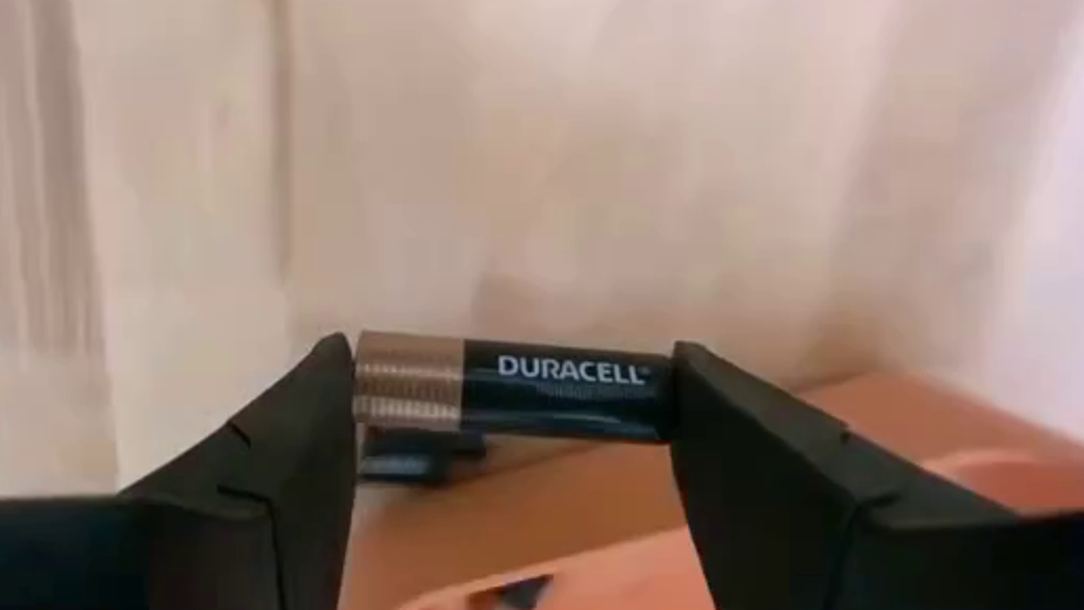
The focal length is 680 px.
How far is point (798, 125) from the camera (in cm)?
16.4
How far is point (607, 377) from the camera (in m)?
0.094
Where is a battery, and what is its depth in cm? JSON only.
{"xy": [436, 383], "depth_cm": 9.2}
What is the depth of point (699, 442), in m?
0.090
